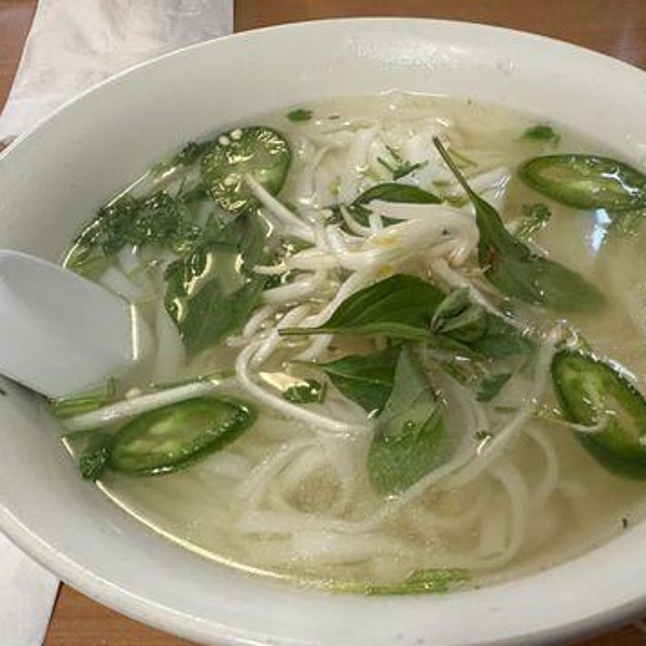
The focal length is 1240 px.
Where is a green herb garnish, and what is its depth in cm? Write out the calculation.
Location: (523, 261)
Edges: (435, 145), (594, 310)
Apparent size = √((594 - 435)² + (310 - 145)²) = 229 px
Actual size ≈ 5.2 cm
Distance from the camera = focal length · actual size / apparent size = 1240 · 5.2 / 229 = 28.2 cm
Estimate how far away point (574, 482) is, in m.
0.254
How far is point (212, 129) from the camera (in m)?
0.322
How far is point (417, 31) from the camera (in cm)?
32.6
